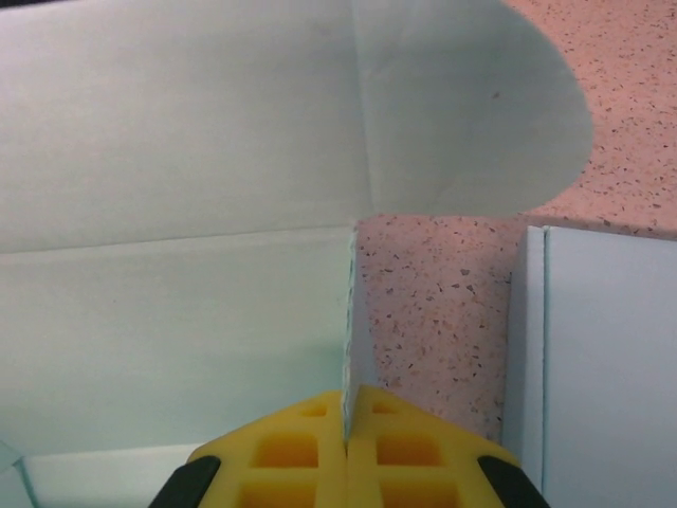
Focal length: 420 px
Could you figure out which of the spot at pixel (130, 253) and the spot at pixel (361, 449) is farther away?
(a) the spot at pixel (130, 253)
(b) the spot at pixel (361, 449)
=> (a) the spot at pixel (130, 253)
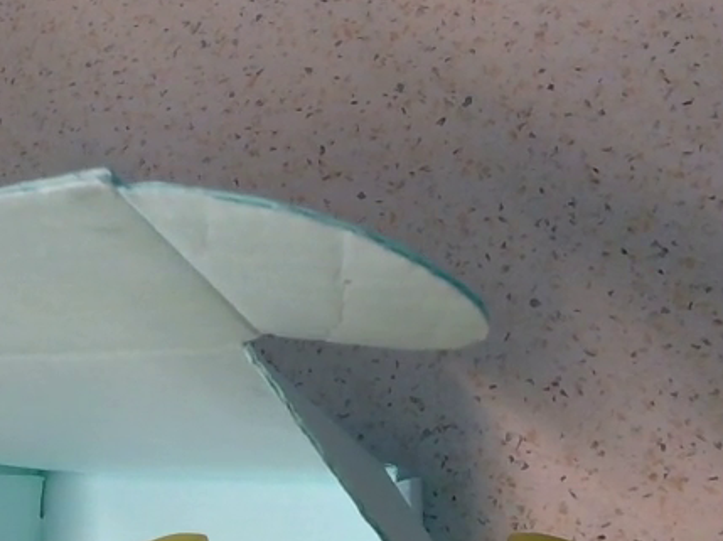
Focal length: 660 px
Could you figure out which of the spot at pixel (712, 113) and the spot at pixel (56, 263) is farther away?
(a) the spot at pixel (712, 113)
(b) the spot at pixel (56, 263)
=> (a) the spot at pixel (712, 113)
